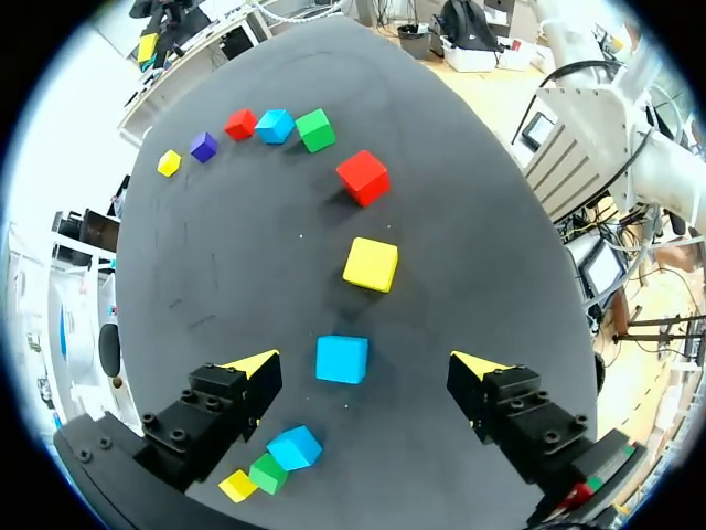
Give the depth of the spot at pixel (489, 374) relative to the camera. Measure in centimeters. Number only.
7.3

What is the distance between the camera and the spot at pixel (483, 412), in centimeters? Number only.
6.7

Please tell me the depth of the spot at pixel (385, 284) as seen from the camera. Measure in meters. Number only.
0.150

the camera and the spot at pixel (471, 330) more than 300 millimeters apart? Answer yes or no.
no

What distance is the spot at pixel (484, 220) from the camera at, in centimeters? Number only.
17.4

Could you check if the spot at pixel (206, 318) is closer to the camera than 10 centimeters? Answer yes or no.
no

